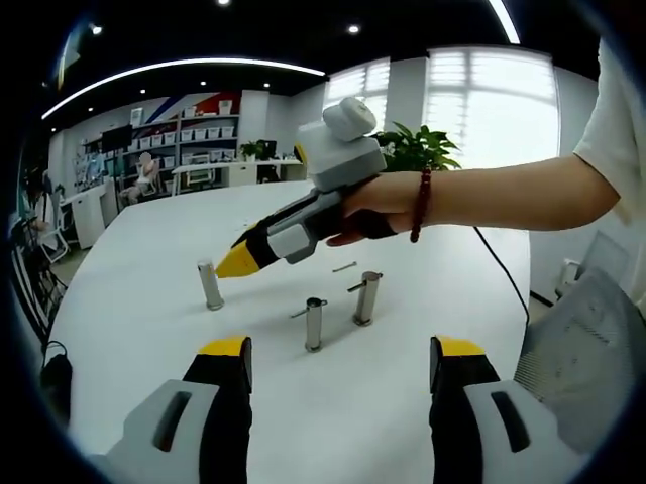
Let me know whether the loose cotter pin at (345,267) is farther from the camera than 21 centimeters. yes
How far does the surface at (359,319) lie from the point of view of this shot? Roughly is fine. 24 centimeters
8 centimeters: is the surface at (331,418) farther than that from the camera? yes
Taking depth into account, what's the distance between the surface at (331,418) and the loose cotter pin at (345,267)? Roughly is fine. 25 centimeters
Looking at this photo, what's the depth of the surface at (279,132)? Roughly is fine. 480 centimeters
